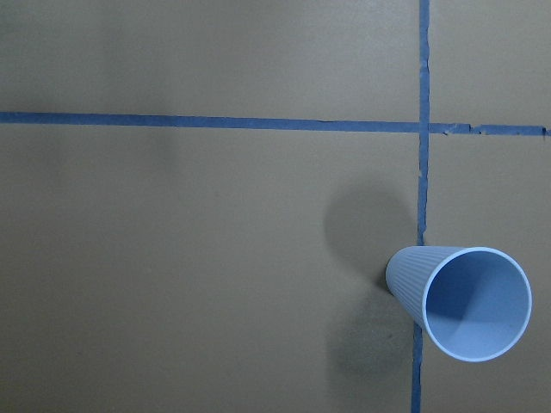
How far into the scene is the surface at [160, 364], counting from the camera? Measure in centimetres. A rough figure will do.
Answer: 37
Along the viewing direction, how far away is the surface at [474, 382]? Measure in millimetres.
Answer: 400
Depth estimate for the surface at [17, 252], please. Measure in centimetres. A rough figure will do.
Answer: 36
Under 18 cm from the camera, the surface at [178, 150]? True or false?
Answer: false
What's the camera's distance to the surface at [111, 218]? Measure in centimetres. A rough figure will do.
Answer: 36
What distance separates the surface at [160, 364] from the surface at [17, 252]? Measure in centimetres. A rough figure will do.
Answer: 16
